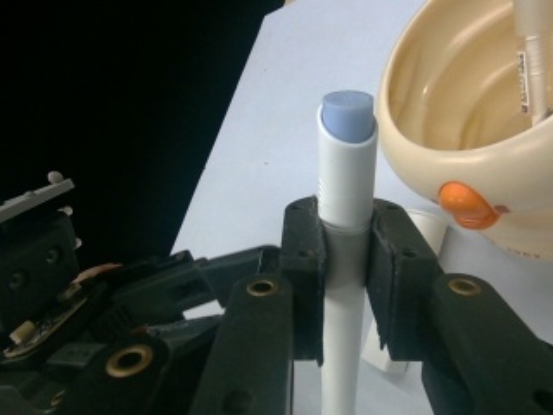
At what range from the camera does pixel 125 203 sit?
925 millimetres

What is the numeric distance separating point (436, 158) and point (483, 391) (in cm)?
8.3

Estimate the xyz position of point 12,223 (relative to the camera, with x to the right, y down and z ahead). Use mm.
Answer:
(-118, 7, 178)

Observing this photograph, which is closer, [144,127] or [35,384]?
[35,384]

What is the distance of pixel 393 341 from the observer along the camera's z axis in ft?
0.264

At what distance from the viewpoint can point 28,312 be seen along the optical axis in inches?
6.56

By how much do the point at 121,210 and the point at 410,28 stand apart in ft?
2.895

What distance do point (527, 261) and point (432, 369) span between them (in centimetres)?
13.6

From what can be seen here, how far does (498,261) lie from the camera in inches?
7.19

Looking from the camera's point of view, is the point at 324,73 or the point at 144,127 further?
the point at 144,127

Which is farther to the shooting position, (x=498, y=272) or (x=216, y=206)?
(x=216, y=206)

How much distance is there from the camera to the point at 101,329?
17.6cm

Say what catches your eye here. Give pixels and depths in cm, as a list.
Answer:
- white pen [346,163]: 8.5 cm
- cream holder [548,163]: 9.3 cm

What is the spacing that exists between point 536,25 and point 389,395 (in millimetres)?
191

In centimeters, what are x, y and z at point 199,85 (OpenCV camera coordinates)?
(-20.0, -32.1, 100.6)

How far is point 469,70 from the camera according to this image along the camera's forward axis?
16.9cm

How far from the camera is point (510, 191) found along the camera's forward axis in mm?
103

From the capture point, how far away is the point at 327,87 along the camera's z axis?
1.179 feet
